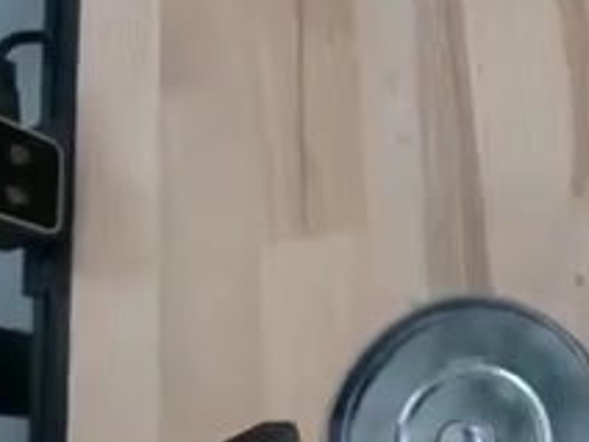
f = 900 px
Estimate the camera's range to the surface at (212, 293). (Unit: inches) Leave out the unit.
14.9
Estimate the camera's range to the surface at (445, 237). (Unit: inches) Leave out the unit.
13.2
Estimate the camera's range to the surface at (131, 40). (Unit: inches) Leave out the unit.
17.4
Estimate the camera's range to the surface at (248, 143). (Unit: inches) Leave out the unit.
15.5
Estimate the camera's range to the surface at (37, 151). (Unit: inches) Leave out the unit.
16.3
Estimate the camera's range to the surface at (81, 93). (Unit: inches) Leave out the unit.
17.6
